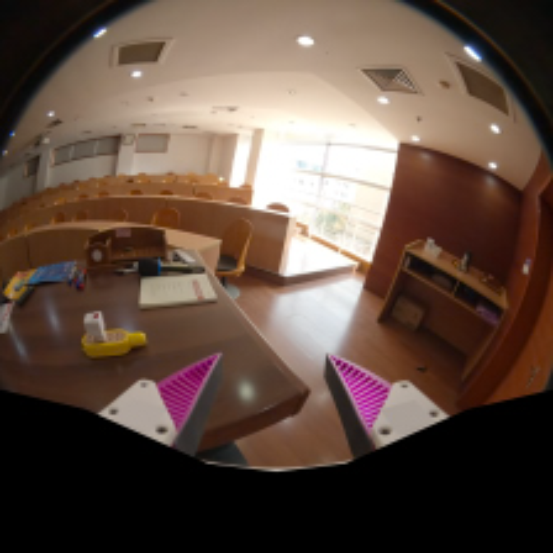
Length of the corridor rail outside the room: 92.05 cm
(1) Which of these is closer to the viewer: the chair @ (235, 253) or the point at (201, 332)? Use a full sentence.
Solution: In this photo, of the chair @ (235, 253) and the point at (201, 332), the one closer to the camera is the point at (201, 332).
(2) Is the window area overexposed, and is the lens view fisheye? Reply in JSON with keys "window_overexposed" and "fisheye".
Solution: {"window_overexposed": true, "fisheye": true}
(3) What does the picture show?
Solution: A fisheye view of a lecture hall with rows of seats, a large bright window, and a dark wooden desk holding a notebook and a yellow object, with two gripper fingers at the bottom.
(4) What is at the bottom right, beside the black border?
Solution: A gripper finger with magenta ribs
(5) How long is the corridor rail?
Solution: 92.05 cm
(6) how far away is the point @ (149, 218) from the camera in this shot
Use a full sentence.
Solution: The depth of the point @ (149, 218) is 2.66 m.
